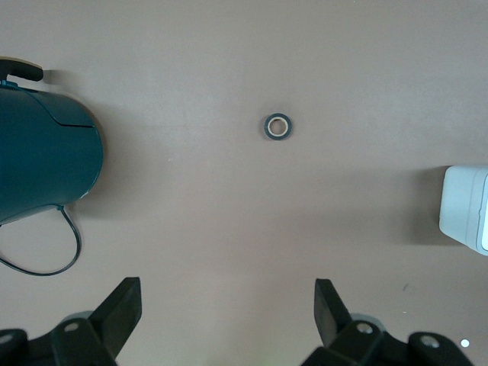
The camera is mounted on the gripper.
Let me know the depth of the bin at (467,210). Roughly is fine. 51cm from the camera.
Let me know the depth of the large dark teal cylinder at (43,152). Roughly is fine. 44cm from the camera.
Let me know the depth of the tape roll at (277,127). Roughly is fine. 59cm from the camera.
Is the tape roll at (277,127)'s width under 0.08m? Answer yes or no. yes
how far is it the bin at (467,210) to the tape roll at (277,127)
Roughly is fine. 37cm
